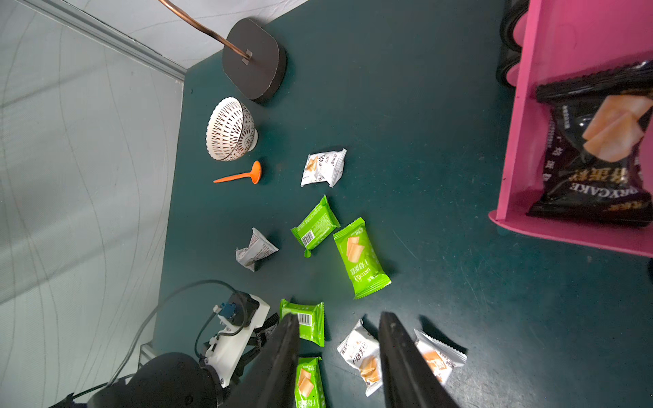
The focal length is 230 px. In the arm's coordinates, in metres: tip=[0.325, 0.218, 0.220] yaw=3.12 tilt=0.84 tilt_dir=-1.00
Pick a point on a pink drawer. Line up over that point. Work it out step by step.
Pink drawer: pixel (526, 106)
Spot straight below the gripper: (427, 278)
Error right in the picture: about 0.088 m
Error up in the picture: about 0.112 m
Picture right, in the arm's axes = (cos(yaw), sin(yaw)) = (cos(3.12), sin(3.12)) = (-1.000, 0.022)
Picture up, in the arm's axes = (-sin(yaw), cos(yaw)) = (-0.022, -1.000)
Move = error right * picture right + error up * picture up = 0.088 * (-1.000, 0.022) + 0.112 * (-0.022, -1.000) = (-0.090, -0.110) m
Goal = tip + move = (0.325, 0.218) + (-0.090, -0.110) = (0.235, 0.108) m
Distance to move = sqrt((-0.090)^2 + (-0.110)^2) = 0.142 m
Lined up before moving (within 0.02 m)? 0.142 >= 0.02, so no
